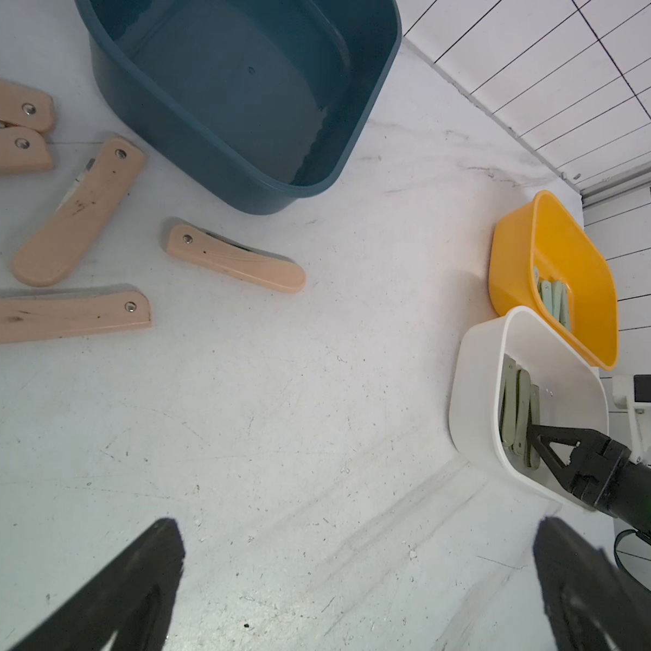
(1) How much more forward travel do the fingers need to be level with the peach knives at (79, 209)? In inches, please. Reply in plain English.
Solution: The axial distance from the jaws to the peach knives at (79, 209) is 5.8 inches.
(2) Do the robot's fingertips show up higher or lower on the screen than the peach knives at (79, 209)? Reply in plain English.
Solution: In the shot, the robot's fingertips appear lower than the peach knives at (79, 209).
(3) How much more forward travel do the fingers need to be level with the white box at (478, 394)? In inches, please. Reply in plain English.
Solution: The axial distance from the jaws to the white box at (478, 394) is 8.8 inches.
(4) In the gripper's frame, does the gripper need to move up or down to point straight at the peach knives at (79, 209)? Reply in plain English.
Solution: For pointing at the peach knives at (79, 209), the required vertical shift in the gripper frame is up.
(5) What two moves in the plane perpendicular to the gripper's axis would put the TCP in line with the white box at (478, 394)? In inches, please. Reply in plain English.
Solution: The in-plane displacement from the gripper axis to the white box at (478, 394) amounts to 4.9 inches right and 4.9 inches down.
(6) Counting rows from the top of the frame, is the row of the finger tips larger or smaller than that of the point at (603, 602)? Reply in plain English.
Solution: The row number is smaller for the finger tips.
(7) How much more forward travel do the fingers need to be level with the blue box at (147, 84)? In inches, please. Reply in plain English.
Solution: The axial distance from the jaws to the blue box at (147, 84) is 6.0 inches.
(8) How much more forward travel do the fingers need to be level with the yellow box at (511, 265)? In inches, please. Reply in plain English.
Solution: The axial distance from the jaws to the yellow box at (511, 265) is 13.5 inches.
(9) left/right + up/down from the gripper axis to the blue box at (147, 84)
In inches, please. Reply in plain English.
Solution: The alignment correction needed for the blue box at (147, 84) in the gripper frame is 4.0 inches left and 4.2 inches up.
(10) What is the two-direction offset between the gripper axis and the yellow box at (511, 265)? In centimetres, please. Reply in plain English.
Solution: The alignment correction needed for the yellow box at (511, 265) in the gripper's frame is 18.6 centimetres right and 4.2 centimetres down.
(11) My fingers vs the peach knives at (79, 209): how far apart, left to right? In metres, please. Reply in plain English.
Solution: The TCP must translate sideways to align with the peach knives at (79, 209), by 0.151 metres left.
